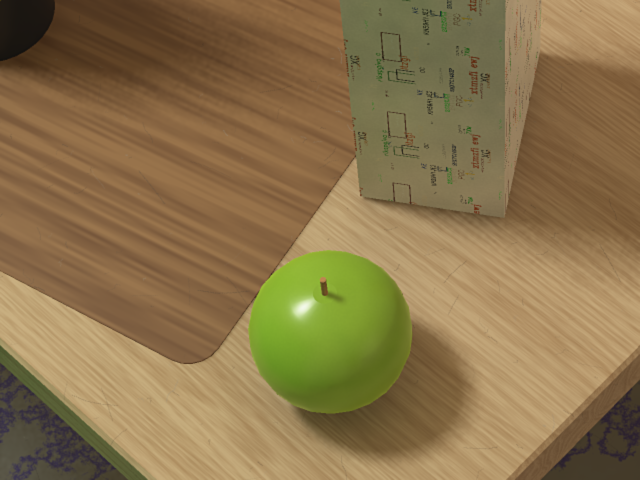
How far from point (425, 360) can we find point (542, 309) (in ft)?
0.18

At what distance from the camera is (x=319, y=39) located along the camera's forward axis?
3.028 feet

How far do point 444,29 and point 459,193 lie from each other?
0.11 m

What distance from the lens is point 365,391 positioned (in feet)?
2.58

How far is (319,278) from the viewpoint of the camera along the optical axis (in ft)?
2.58

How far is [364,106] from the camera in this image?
81.6 centimetres

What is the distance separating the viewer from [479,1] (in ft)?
2.44

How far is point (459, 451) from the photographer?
80.7 cm

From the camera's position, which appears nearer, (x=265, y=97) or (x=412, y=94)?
(x=412, y=94)

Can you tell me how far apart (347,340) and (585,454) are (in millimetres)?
734

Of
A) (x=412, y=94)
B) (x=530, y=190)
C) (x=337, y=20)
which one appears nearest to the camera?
(x=412, y=94)

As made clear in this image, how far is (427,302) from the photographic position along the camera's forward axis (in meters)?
0.84

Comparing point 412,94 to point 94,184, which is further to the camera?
point 94,184

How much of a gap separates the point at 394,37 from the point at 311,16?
163 millimetres

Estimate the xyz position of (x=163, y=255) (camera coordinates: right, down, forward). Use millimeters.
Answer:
(-67, 7, 867)

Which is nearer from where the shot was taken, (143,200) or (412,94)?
(412,94)

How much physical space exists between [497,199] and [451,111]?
6.2 centimetres

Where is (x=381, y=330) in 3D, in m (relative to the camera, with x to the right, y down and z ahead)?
(0.024, 0.035, 0.781)

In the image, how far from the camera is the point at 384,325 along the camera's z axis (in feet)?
2.57

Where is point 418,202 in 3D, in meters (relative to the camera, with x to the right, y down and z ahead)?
(0.042, -0.016, 0.868)

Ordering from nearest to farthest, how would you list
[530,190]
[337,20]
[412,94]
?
[412,94] < [530,190] < [337,20]

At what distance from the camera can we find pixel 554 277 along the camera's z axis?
0.85m

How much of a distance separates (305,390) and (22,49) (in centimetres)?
24.5
